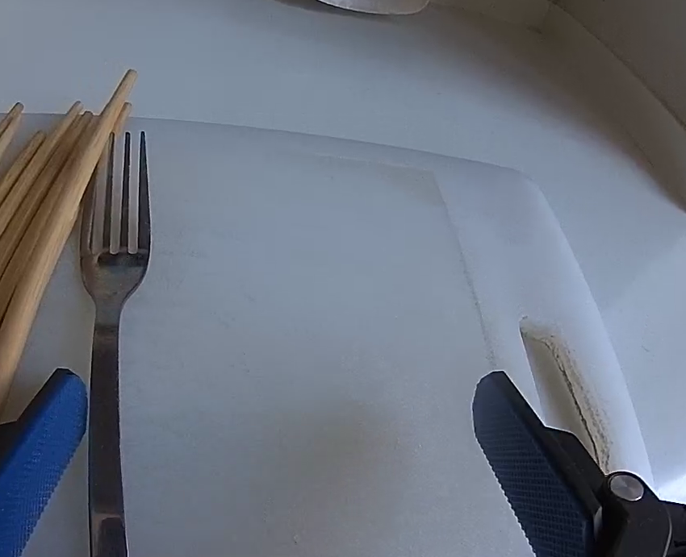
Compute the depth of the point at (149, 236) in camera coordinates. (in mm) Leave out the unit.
152
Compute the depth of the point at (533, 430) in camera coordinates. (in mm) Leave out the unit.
89
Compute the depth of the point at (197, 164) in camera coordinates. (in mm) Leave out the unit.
179
